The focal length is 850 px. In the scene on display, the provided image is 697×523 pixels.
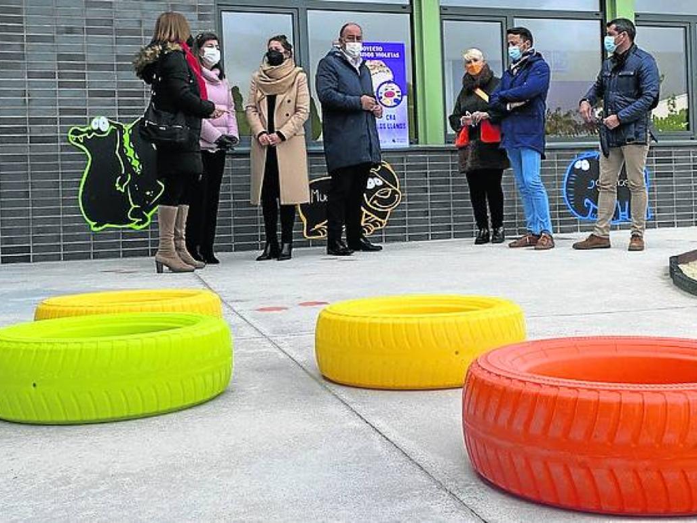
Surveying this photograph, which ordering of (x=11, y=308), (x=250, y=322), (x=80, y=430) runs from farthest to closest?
(x=11, y=308), (x=250, y=322), (x=80, y=430)

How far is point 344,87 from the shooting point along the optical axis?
679 cm

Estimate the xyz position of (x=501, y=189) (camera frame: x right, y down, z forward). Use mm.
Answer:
(1446, -682, 8021)

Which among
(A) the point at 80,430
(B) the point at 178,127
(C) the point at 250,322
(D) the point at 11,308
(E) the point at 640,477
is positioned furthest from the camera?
(B) the point at 178,127

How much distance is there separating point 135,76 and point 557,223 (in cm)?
472

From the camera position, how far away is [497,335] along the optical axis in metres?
2.44

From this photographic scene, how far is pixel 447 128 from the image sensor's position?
29.9ft

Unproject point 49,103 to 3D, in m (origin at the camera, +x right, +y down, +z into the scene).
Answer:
(-2.73, -1.44, 7.66)

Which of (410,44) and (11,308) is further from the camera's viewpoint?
(410,44)

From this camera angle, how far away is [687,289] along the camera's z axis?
4237mm

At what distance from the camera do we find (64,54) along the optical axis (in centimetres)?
767

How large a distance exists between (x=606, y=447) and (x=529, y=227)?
6.00 metres

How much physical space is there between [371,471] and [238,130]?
22.5 ft

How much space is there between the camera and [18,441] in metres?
1.98

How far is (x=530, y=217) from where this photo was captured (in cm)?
717

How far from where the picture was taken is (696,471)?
4.59 ft

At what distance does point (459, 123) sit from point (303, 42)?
2075 mm

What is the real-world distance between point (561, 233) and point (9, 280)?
5.83 m

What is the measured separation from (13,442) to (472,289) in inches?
118

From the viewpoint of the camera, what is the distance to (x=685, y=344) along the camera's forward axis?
6.07 feet

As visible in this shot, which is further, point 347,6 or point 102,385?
point 347,6

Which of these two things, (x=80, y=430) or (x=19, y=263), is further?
(x=19, y=263)

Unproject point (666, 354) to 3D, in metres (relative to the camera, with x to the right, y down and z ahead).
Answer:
(0.68, 0.20, 1.82)
